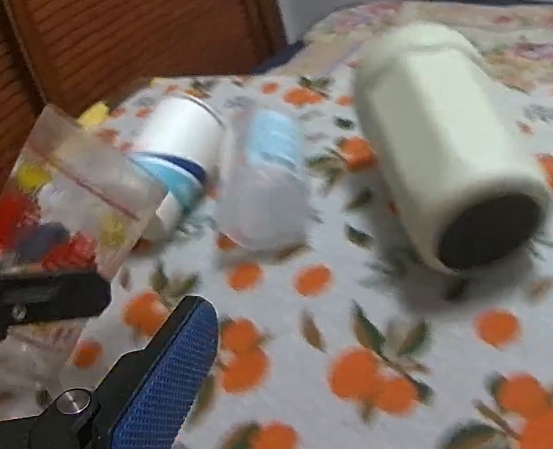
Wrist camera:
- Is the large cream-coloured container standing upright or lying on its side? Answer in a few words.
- Lying on its side
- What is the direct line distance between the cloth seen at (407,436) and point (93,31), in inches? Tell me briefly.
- I'd say 37.1 inches.
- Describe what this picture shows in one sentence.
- A gripper reaches in over a white cloth patterned with orange fruit and green leaves, on which lie a cream container with a dark base, a clear bottle with a light blue label, a white and blue cylindrical container and a clear plastic packet with colourful contents.
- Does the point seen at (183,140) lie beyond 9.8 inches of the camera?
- yes
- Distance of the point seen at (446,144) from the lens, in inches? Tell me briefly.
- I'd say 7.9 inches.
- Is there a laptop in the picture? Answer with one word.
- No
